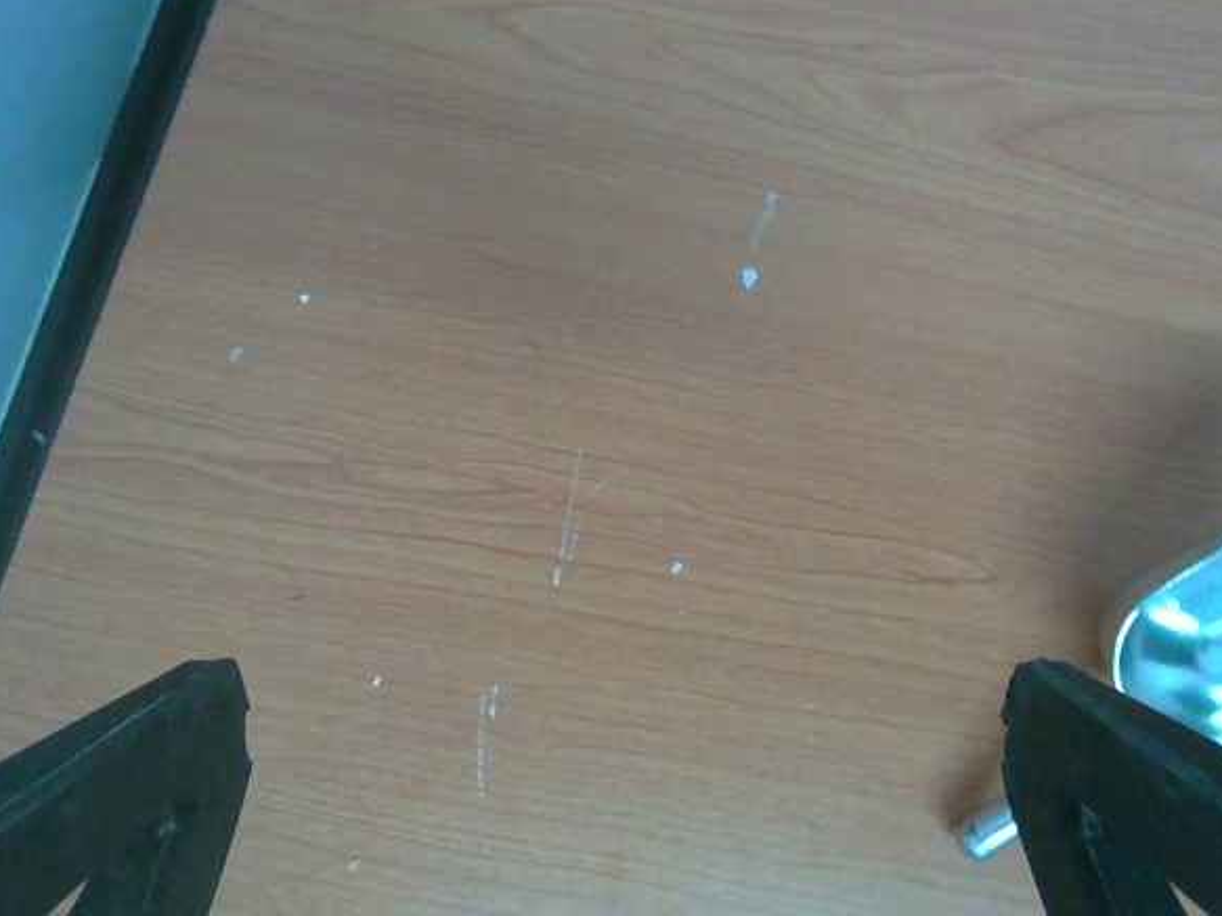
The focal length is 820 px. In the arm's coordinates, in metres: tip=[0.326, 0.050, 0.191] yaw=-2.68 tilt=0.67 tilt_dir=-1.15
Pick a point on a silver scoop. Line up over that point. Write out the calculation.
Silver scoop: at (1199, 638)
Spot straight below the gripper: (606, 650)
Offset right in the image ≈ 0.190 m
Offset up in the image ≈ 0.004 m
Image right, in the arm's axes = (cos(yaw), sin(yaw)) = (cos(-2.68), sin(-2.68)) = (-0.895, -0.445)
Image up, in the arm's axes = (-sin(yaw), cos(yaw)) = (0.445, -0.895)
Move = offset right · image right + offset up · image up = 0.190 · (-0.895, -0.445) + 0.004 · (0.445, -0.895) = (-0.168, -0.088) m
New position = tip + move = (0.326, 0.050) + (-0.168, -0.088) = (0.158, -0.038) m
Distance to move = √((-0.168)² + (-0.088)²) = 0.190 m
Already lined up (within 0.02 m)? 0.190 ≥ 0.02, so no
